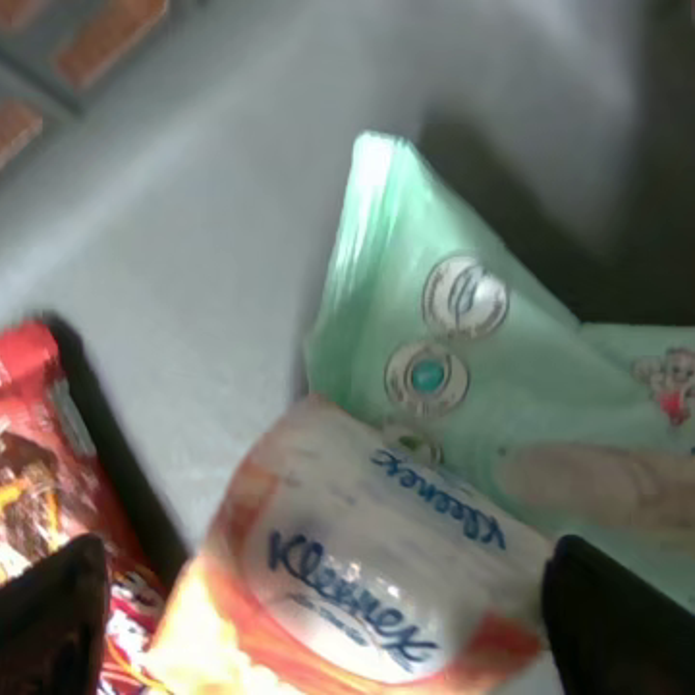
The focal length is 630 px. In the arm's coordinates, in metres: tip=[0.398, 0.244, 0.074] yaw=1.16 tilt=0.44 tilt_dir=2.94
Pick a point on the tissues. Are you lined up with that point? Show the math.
Tissues: pixel (350, 560)
Going straight down, the gripper lands at: (318, 570)
Gap right in the picture ≈ 0.005 m
Gap up in the picture ≈ 0.002 m
Picture right, in the arm's axes = (cos(yaw), sin(yaw)) = (cos(1.16), sin(1.16)) = (0.399, 0.917)
Picture up, in the arm's axes = (-sin(yaw), cos(yaw)) = (-0.917, 0.399)
Move = gap right * picture right + gap up * picture up = 0.005 * (0.399, 0.917) + 0.002 * (-0.917, 0.399) = (0.000, 0.005) m
New position = tip + move = (0.398, 0.244) + (0.000, 0.005) = (0.398, 0.249) m
Distance to move = sqrt(0.000^2 + 0.005^2) = 0.005 m
Lined up (within 0.02 m)? 0.005 < 0.02, so yes
